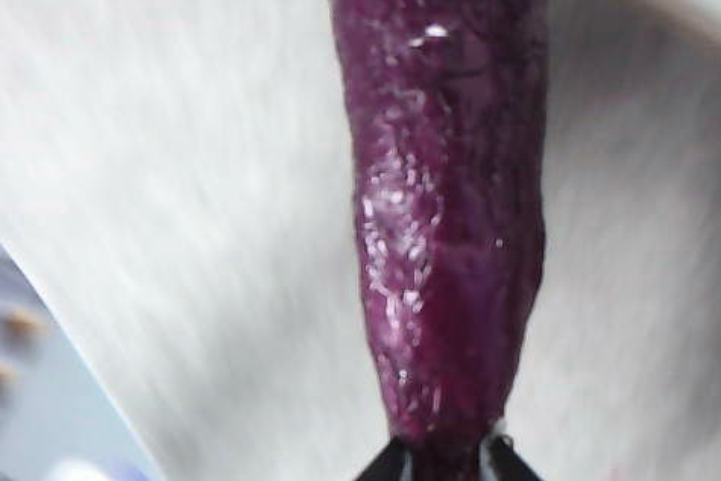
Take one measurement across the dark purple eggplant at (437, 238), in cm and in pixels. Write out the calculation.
Physical size ≈ 3.2 cm
Edge pixels: (357, 238), (544, 238)
Size in the image = 544 − 357 = 187 px
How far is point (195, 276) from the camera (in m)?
0.315
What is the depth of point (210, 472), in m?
0.300
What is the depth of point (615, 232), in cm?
22.9
